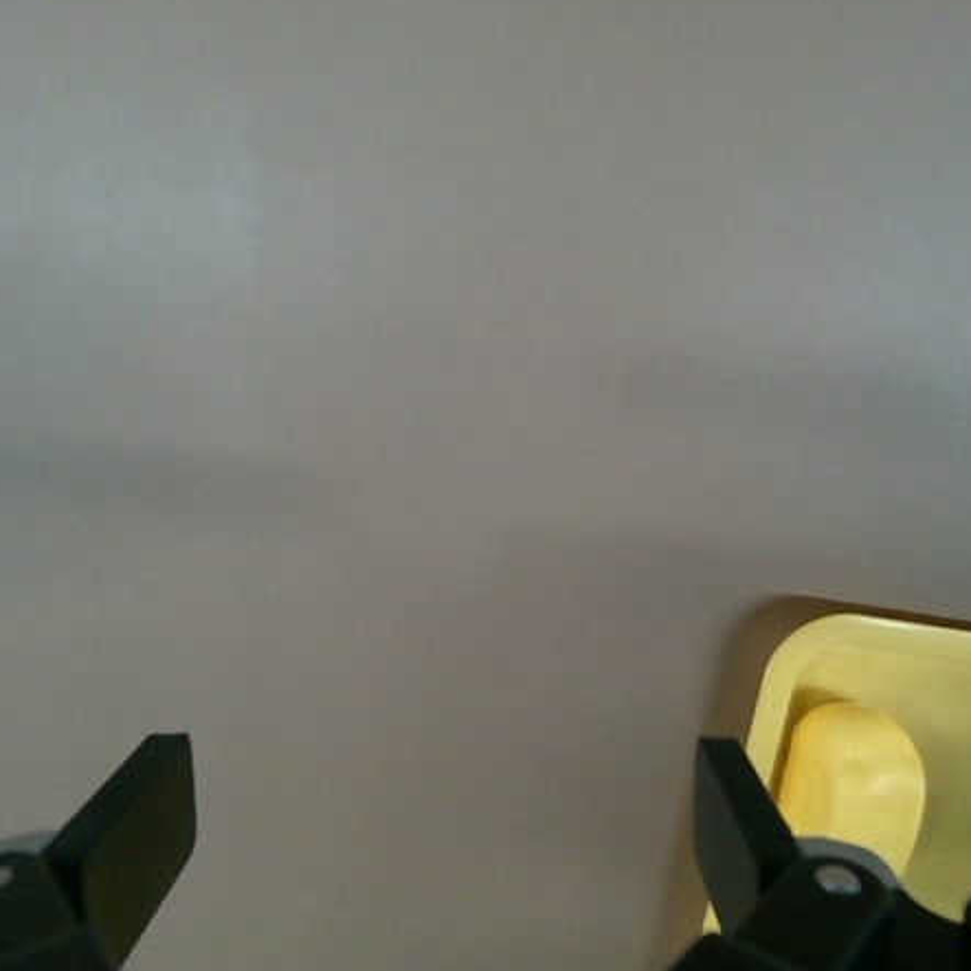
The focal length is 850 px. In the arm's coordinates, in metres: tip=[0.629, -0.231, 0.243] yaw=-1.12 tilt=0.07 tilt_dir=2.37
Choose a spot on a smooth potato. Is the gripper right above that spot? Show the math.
Smooth potato: pixel (849, 765)
Going straight down, the gripper lands at: (511, 541)
Offset right in the picture ≈ 0.153 m
Offset up in the picture ≈ -0.099 m
Picture right, in the arm's axes = (cos(yaw), sin(yaw)) = (cos(-1.12), sin(-1.12)) = (0.436, -0.900)
Picture up, in the arm's axes = (-sin(yaw), cos(yaw)) = (0.900, 0.436)
Move = offset right × picture right + offset up × picture up = 0.153 × (0.436, -0.900) + (-0.099) × (0.900, 0.436) = (-0.022, -0.181) m
Target = tip + move = (0.629, -0.231) + (-0.022, -0.181) = (0.607, -0.412) m
Distance to move = √((-0.022)² + (-0.181)²) = 0.182 m
Lined up (within 0.02 m)? 0.182 ≥ 0.02, so no
